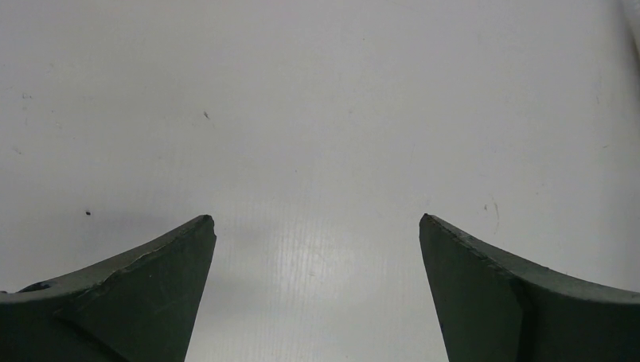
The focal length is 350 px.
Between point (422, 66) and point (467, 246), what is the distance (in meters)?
0.311

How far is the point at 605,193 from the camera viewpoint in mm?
444

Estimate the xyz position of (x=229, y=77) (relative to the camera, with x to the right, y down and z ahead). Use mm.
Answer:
(-78, -89, 297)

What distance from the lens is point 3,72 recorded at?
0.794ft

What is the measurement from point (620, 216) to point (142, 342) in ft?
1.866

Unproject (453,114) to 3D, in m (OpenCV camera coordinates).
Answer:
(0.146, -0.073, 0.375)

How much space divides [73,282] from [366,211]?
264 mm

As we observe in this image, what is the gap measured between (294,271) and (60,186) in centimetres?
18.4

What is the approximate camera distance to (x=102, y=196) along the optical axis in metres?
0.250

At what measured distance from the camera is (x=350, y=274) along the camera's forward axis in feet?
1.003

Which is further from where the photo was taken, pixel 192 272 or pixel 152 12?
pixel 152 12

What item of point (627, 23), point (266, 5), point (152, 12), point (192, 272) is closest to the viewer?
point (192, 272)

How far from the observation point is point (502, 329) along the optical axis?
0.082m

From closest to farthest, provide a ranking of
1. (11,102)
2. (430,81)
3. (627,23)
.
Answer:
(11,102), (430,81), (627,23)

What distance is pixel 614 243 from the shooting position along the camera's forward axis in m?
0.433

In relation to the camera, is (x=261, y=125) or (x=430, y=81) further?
(x=430, y=81)

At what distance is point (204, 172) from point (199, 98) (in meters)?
0.062

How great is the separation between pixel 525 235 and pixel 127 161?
1.324 feet

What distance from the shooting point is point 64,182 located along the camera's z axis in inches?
9.59

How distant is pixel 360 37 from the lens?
0.350 meters

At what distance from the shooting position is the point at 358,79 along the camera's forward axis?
34.1cm

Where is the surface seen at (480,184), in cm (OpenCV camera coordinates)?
(17.4, 0.3, 37.3)
